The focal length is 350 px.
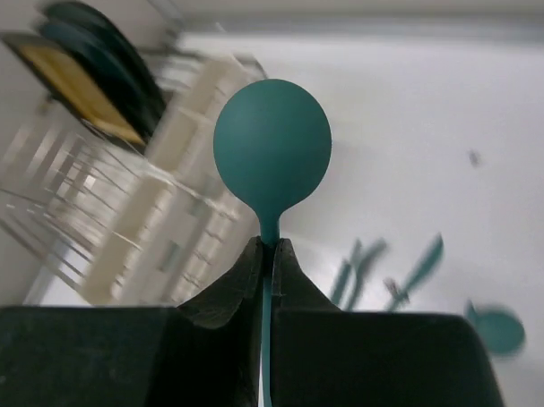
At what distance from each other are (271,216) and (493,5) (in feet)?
1.509

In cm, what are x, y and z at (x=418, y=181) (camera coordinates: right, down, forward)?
(16.6, -2.5, 39.1)

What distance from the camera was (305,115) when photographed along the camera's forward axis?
11.6 cm

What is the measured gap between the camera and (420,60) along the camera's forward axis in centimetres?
44.1

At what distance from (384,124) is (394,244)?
15.4 cm

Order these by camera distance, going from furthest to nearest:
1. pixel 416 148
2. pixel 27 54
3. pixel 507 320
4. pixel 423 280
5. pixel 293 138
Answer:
pixel 27 54
pixel 416 148
pixel 423 280
pixel 507 320
pixel 293 138

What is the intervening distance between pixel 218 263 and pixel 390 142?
0.255 m

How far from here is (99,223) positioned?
1.879 ft

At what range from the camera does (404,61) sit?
1.481ft

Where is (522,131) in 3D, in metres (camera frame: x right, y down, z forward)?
(0.264, -0.077, 0.358)

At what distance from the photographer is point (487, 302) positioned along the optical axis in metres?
0.323

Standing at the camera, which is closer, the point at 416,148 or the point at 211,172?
the point at 211,172

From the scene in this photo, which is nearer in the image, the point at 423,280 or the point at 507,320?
the point at 507,320

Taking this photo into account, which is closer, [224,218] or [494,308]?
[494,308]

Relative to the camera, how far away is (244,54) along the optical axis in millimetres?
601

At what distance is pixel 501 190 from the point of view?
34.8 cm

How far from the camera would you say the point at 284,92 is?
11.5cm

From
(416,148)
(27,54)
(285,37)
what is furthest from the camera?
(285,37)

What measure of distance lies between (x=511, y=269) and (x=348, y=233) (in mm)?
165

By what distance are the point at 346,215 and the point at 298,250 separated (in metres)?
0.072

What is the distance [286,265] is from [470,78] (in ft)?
1.345

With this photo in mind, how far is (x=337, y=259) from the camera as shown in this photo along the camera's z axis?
40.5 centimetres

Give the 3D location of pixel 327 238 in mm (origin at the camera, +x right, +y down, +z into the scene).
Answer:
(66, 42, 419)
